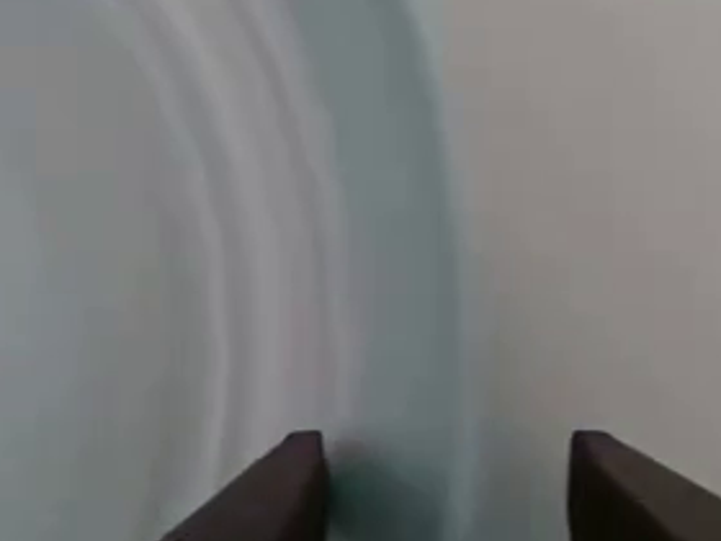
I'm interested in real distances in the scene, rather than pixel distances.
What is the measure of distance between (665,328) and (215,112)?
7.3 centimetres

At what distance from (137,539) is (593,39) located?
100mm

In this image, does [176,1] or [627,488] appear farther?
[176,1]

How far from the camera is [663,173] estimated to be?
126mm

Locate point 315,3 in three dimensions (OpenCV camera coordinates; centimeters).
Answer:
(-0.6, -3.8, 12.5)

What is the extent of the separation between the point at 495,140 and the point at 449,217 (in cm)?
1.5

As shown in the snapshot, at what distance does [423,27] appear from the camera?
0.127 metres

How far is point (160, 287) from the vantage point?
121mm

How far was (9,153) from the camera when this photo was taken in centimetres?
12.4

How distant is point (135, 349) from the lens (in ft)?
0.402

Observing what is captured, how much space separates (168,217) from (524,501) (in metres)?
0.065

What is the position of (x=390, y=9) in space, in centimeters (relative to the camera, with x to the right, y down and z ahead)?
(0.4, -3.7, 12.4)

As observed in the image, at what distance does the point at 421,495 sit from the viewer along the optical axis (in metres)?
0.113

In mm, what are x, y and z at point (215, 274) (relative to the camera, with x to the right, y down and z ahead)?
(-21, 1, 121)

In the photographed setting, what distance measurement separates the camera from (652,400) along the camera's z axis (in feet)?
0.389

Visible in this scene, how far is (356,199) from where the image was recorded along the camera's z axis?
12.1 cm

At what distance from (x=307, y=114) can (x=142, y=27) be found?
27 mm

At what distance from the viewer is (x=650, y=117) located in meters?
0.128

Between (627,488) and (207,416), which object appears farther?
(207,416)
